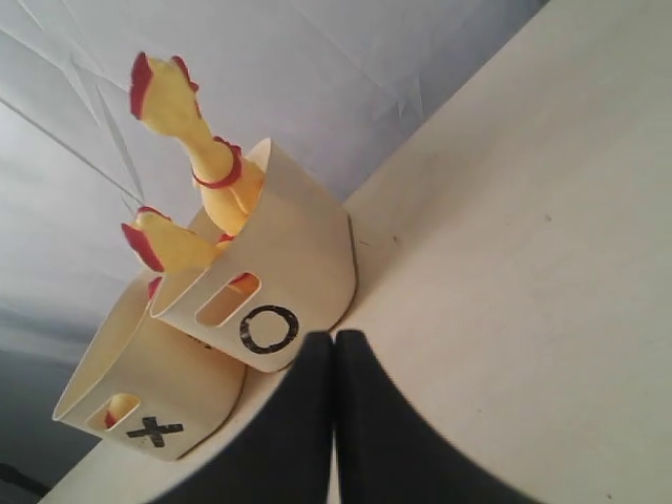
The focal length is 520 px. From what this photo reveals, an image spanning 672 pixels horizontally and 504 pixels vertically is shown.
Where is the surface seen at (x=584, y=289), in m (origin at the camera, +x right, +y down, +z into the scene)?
(0.157, 0.037, 0.328)

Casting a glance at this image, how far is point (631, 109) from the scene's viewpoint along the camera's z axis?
1.304 feet

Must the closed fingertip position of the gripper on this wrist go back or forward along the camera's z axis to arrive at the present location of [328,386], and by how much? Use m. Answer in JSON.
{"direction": "back", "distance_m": 0.026}

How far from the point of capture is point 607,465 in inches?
10.01

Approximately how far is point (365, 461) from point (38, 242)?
3.177ft

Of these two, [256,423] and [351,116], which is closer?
[256,423]

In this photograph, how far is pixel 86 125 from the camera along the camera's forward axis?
2.560ft

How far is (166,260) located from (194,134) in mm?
103

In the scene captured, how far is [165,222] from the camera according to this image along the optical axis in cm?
40.1

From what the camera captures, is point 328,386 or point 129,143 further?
point 129,143

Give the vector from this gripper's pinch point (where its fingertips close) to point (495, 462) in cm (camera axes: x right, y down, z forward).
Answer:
(9.3, 10.3, 18.1)

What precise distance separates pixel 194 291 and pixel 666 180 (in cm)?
37.9

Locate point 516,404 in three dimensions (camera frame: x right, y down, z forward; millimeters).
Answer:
(110, 105, 314)

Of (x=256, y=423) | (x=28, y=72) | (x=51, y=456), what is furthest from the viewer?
(x=51, y=456)

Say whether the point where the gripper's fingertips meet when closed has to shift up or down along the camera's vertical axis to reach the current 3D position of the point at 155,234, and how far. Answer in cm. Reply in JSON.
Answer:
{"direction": "up", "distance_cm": 2.8}

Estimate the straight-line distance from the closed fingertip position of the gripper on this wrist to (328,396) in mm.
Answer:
27

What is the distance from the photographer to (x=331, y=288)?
1.651 feet

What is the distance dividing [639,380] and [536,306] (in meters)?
0.088

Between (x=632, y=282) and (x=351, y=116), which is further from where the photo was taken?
(x=351, y=116)

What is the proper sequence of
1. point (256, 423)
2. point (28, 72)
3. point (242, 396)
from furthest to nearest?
point (28, 72)
point (242, 396)
point (256, 423)

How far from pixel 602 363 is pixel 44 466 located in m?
1.411

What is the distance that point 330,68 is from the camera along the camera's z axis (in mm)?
760

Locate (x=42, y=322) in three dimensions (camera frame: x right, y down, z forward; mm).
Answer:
(-560, 179, 1003)

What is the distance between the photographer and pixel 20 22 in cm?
69.9

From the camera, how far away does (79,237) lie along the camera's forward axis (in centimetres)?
89.0

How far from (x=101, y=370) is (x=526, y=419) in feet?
1.828

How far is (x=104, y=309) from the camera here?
0.985 metres
